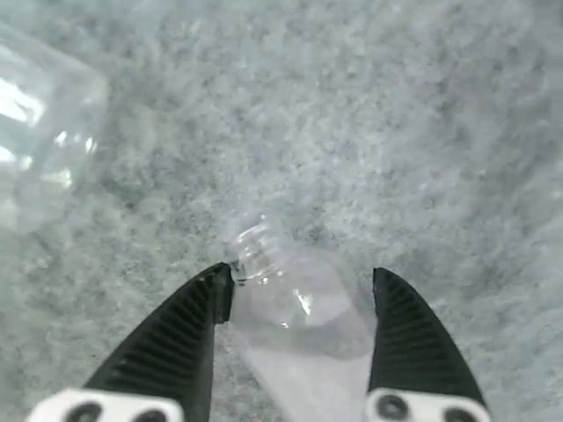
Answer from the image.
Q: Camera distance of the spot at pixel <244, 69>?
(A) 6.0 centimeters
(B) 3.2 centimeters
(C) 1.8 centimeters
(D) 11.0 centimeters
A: D
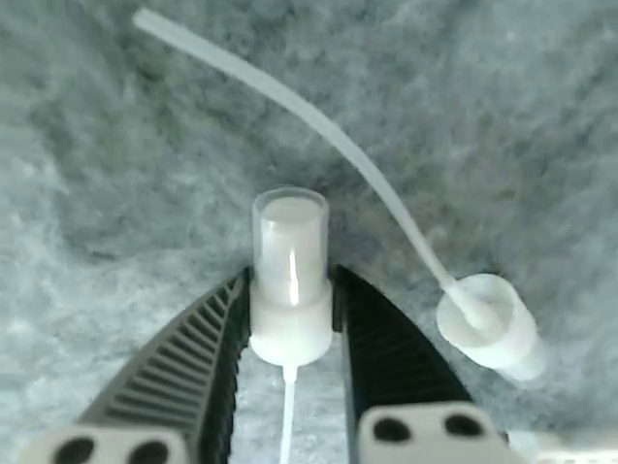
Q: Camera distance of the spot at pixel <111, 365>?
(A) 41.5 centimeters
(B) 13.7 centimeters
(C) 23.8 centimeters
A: B
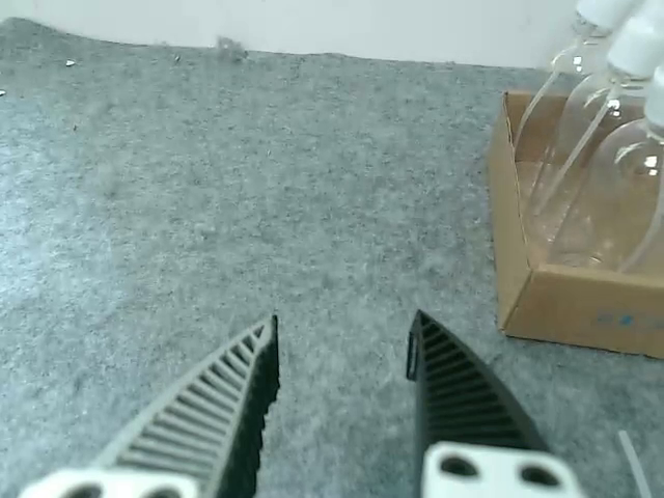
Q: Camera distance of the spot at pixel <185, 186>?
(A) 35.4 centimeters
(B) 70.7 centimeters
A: A
